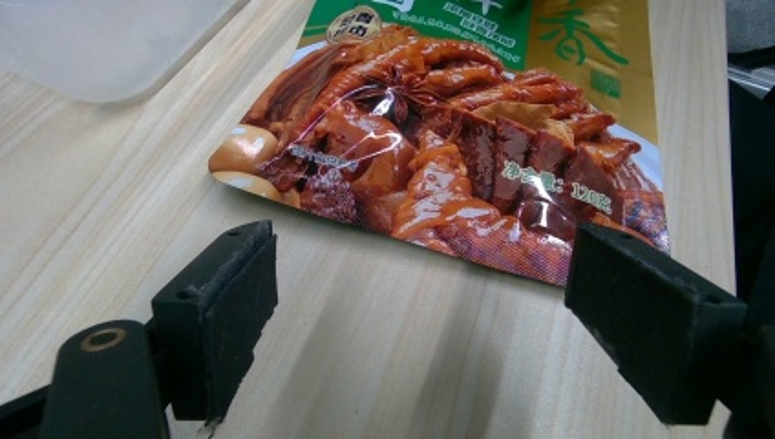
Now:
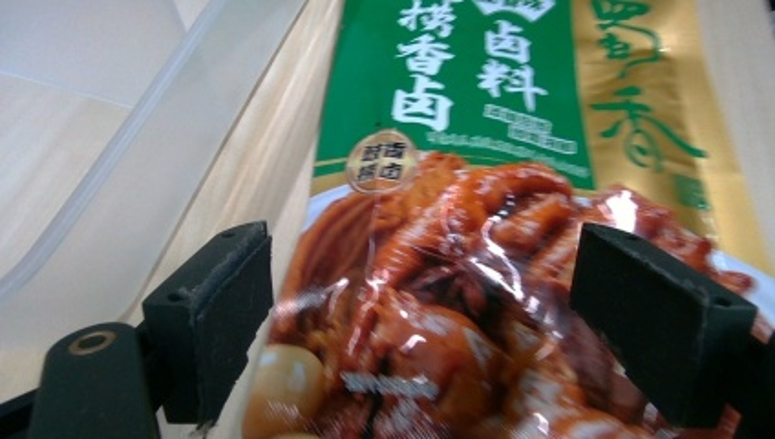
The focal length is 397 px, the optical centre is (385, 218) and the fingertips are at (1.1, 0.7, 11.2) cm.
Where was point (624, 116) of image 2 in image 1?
[563, 27]
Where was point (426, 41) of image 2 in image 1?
out of view
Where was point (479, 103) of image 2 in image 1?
[442, 1]
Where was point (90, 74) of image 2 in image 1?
out of view
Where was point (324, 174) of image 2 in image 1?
[310, 35]
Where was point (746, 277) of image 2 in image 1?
[633, 143]
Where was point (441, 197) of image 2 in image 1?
[392, 50]
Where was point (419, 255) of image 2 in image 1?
[365, 80]
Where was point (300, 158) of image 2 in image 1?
[294, 25]
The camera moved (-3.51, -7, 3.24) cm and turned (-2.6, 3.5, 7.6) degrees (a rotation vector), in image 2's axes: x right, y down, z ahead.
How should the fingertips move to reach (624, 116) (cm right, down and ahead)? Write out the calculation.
Match in image 1: (563, 27)
Lens distortion: small
With the camera's turn undone = (563, 27) rotated by (2.6, -3.5, -7.6) degrees = (511, -11)
Parallax in y = -11 - 116 = -127 px
Pixels from centre = -11 - 218 = -229 px
Depth = (focal length * move down - pixels from centre * move ahead) / parallax = (397 * (-7) - (-229) * 3.24) / (-127) = (-2779 - (-741.96)) / (-127) = -2037.04 / (-127) = 16.0 cm
Right of the camera = (x - centre x) * depth / focal length = (624 - 385) * 16.0 / 397 = 9.6 cm
Down from the camera = (y - centre y) * depth / focal length = (116 - 218) * 16.0 / 397 = -4.1 cm
Offset = (right, down, depth) - fingertips = (9.6, -4.1, 16.0) - (1.1, 0.7, 11.2) = (8.5, -4.8, 4.8) cm
Would closing now pinch that exact spot? no
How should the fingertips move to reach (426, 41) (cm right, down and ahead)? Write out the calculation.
Match in image 1: out of view, so can't triangulate
Depth by eye ~ 16.5 cm
Right of the camera = (x - centre x) * depth / focal length = (426 - 385) * 16.5 / 397 = 1.7 cm
Down from the camera = (y - centre y) * depth / focal length = (41 - 218) * 16.5 / 397 = -7.4 cm
Offset = (right, down, depth) - fingertips = (1.7, -7.4, 16.5) - (1.1, 0.7, 11.2) = (0.6, -8.1, 5.3) cm
Would closing now pinch that exact spot? no
